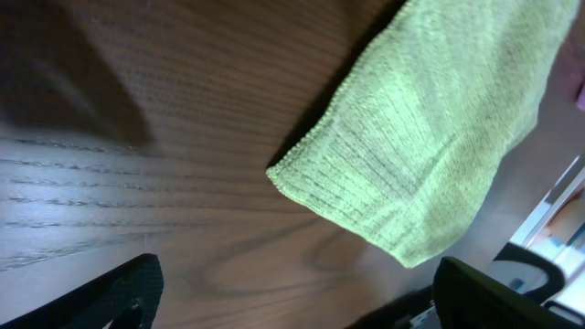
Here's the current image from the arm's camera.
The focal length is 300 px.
In the photo, does the cloth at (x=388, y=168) appear to the left of the hand? Answer: No
How far forward must the end effector still travel before its fingertips draw level with the cloth? [cm] Just the number. Answer: 12.3
